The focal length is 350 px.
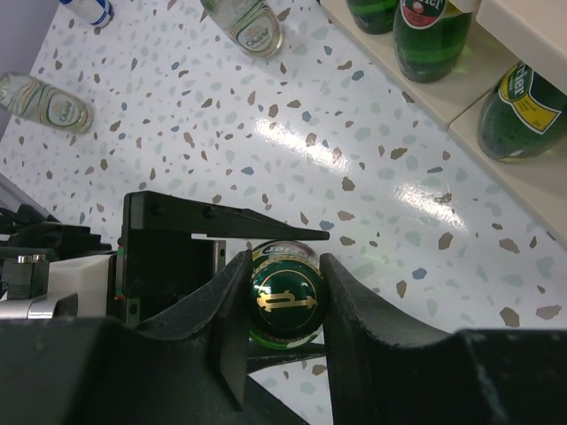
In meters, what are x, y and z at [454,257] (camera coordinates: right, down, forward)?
(0.179, 0.043, 0.378)

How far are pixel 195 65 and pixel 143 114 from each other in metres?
0.118

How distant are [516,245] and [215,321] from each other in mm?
377

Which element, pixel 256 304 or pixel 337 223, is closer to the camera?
pixel 256 304

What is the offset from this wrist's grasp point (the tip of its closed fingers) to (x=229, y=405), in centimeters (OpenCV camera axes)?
(-1.1, 2.2, -7.7)

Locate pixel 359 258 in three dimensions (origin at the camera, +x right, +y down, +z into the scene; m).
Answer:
(0.082, 0.049, 0.416)

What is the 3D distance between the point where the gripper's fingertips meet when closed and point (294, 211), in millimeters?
303

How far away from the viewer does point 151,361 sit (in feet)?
0.137

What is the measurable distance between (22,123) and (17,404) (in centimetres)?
84.2

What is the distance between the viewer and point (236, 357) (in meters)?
0.081

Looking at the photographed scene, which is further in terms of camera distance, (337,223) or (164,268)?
(337,223)

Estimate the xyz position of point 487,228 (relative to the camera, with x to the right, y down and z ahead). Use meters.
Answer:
(0.211, 0.012, 0.369)

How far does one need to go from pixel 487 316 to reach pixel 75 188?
0.648m

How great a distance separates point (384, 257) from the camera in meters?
0.405

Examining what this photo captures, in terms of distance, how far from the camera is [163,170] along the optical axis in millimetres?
535

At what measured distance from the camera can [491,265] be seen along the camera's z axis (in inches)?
14.37

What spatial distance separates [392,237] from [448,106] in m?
0.155

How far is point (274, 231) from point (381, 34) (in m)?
0.306

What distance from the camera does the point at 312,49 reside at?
464 mm

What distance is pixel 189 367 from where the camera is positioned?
50 millimetres

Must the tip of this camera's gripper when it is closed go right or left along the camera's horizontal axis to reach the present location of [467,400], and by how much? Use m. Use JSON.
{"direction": "right", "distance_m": 0.017}

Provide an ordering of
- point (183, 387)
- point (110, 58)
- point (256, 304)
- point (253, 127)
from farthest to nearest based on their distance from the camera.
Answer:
1. point (110, 58)
2. point (253, 127)
3. point (256, 304)
4. point (183, 387)

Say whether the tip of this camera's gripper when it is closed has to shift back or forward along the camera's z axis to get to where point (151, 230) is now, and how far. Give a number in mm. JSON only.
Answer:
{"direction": "forward", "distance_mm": 60}

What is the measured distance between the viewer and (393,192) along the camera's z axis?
1.340 ft

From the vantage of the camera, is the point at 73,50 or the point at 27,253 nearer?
the point at 27,253

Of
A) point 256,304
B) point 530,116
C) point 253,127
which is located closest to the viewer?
point 256,304

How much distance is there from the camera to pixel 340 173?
1.423 ft
